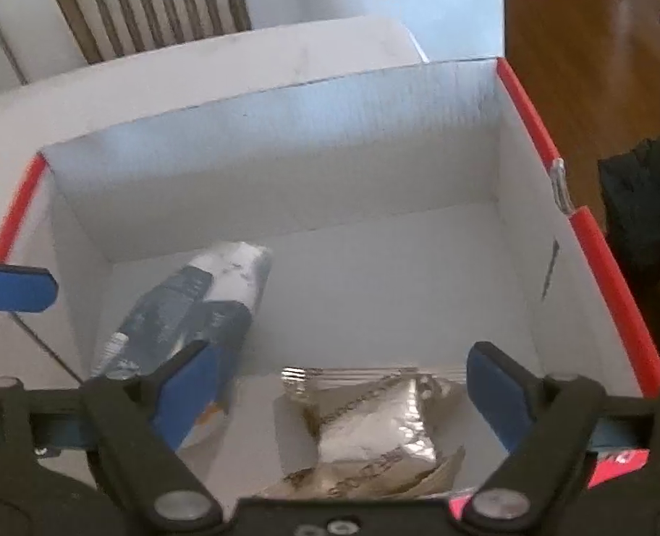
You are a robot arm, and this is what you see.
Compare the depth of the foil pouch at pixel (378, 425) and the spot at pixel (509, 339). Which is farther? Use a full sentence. For the foil pouch at pixel (378, 425) versus the spot at pixel (509, 339), the deeper object is the spot at pixel (509, 339).
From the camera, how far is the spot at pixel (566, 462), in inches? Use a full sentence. In camera coordinates, the spot at pixel (566, 462) has a depth of 2.6 in.
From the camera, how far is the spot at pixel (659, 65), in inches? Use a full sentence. The scene depth at the spot at pixel (659, 65) is 63.5 in.
